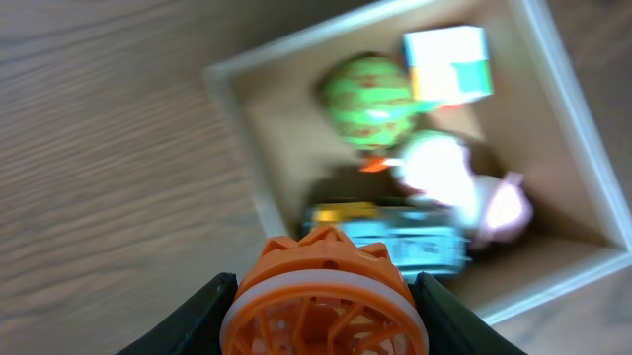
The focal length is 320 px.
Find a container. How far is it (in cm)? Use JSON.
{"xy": [527, 129], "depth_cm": 21.5}
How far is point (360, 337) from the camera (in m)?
0.077
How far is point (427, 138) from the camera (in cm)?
23.8
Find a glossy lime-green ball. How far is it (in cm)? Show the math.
Location: (371, 105)
Endpoints: (351, 61), (393, 144)
Span in the image = sqrt((393 - 351)**2 + (144 - 61)**2) = 93 px
Real span ~ 6.7 cm
Depth = focal length * real span / span in the image = 320 * 6.7 / 93 = 23.1 cm
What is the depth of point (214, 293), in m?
0.079
